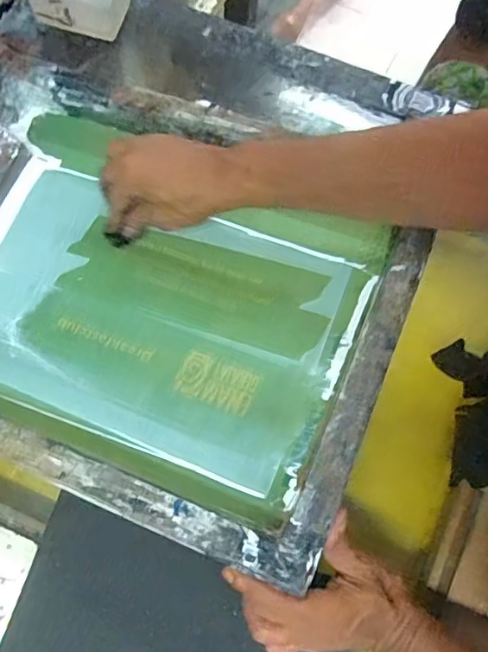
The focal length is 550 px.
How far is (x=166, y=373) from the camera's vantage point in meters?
0.469

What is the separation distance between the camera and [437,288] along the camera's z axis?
0.600 metres

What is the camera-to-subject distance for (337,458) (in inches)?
15.90

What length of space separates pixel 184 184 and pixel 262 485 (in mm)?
247

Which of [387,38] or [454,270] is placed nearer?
[454,270]

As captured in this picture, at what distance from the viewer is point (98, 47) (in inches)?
23.92

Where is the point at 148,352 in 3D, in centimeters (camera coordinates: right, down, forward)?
(-8.4, 2.4, 47.7)

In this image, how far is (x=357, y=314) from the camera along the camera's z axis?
48.1 centimetres

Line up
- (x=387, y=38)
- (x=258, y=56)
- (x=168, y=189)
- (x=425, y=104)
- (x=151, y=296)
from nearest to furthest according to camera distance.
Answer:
(x=168, y=189) → (x=151, y=296) → (x=425, y=104) → (x=258, y=56) → (x=387, y=38)

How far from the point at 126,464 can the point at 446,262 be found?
0.391 m

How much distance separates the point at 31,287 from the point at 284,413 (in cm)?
26.0

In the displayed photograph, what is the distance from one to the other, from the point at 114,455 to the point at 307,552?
17.2cm

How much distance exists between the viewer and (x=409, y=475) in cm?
55.7

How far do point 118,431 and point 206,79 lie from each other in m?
0.395

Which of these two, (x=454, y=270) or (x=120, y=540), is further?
(x=454, y=270)

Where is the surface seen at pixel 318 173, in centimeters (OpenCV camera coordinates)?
(5.5, -11.4, 42.4)

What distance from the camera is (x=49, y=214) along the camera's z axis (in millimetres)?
532

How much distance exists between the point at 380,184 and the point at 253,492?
253 millimetres

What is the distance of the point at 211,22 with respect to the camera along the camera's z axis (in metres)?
0.622

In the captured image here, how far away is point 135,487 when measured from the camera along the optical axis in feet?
1.316

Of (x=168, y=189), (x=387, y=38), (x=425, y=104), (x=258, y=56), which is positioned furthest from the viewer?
(x=387, y=38)

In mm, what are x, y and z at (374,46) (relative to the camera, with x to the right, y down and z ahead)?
(379, -818, 1683)

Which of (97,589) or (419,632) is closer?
(419,632)
